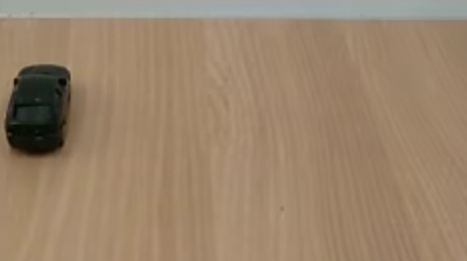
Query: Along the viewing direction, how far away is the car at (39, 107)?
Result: 14.5in
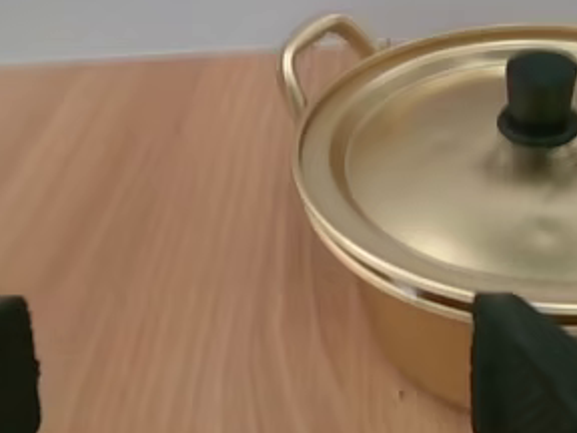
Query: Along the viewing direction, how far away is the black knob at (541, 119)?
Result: 9.9in
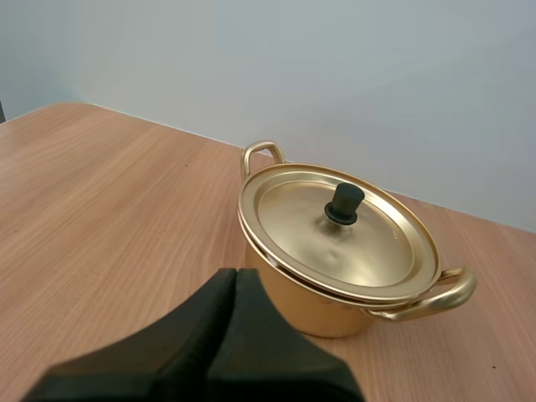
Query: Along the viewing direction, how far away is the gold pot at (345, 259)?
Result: 9.1in
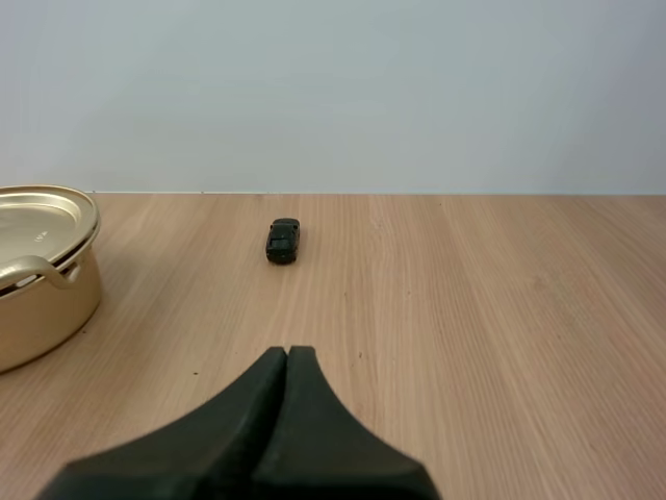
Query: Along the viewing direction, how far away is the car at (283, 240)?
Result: 14.5in
